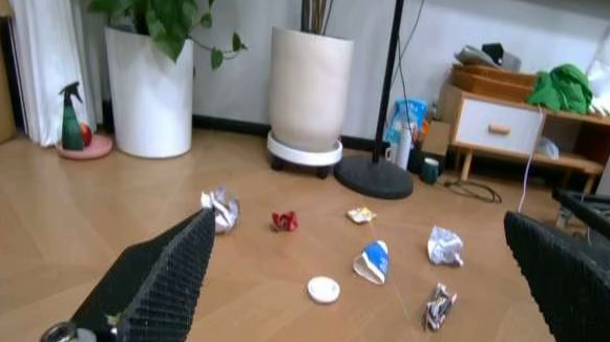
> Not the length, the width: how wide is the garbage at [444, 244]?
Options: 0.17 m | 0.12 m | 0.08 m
0.12 m
